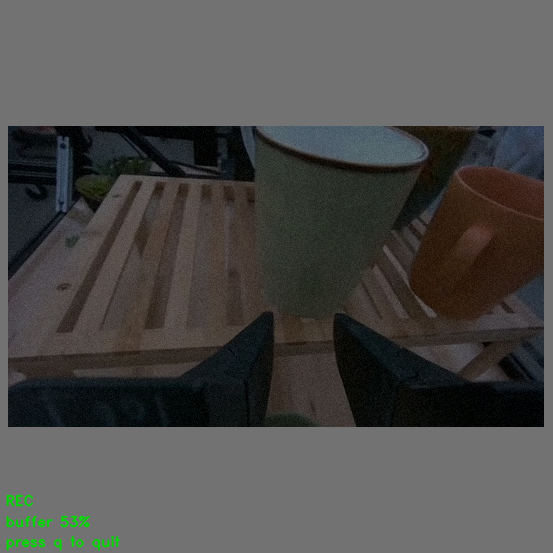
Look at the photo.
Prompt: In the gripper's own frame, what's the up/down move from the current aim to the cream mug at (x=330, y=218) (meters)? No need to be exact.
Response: 0.03 up

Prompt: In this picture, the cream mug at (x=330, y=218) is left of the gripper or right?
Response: right

